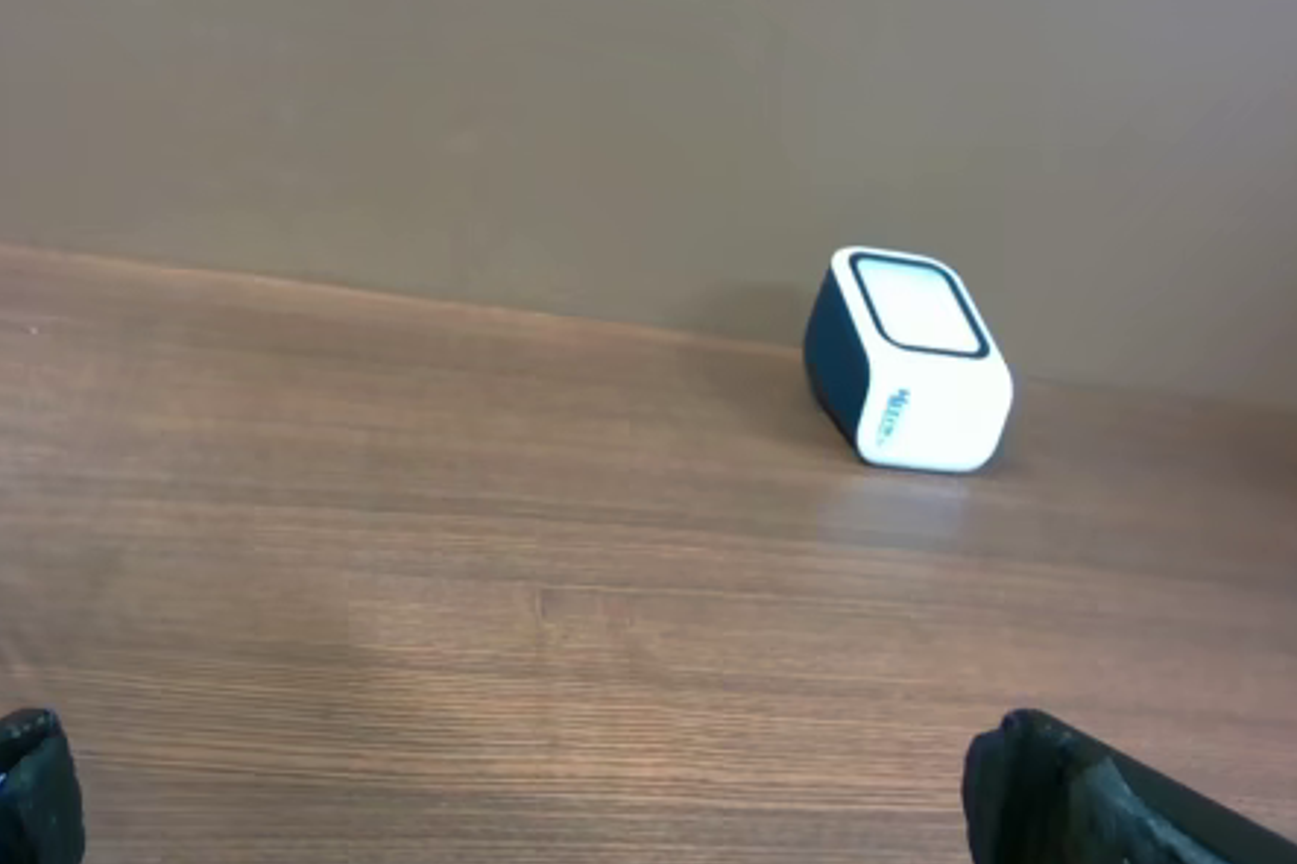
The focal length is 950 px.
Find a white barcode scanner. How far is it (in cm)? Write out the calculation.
Pixel: (909, 376)
Edge pixels: (807, 348), (1008, 373)
Apparent span = √((1008 - 807)² + (373 - 348)²) = 203 px
Physical span ≈ 11.5 cm
Depth = focal length · physical span / apparent span = 950 · 11.5 / 203 = 53.8 cm
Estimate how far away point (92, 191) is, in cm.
57.5
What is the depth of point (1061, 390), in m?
0.684
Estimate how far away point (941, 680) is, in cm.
38.8
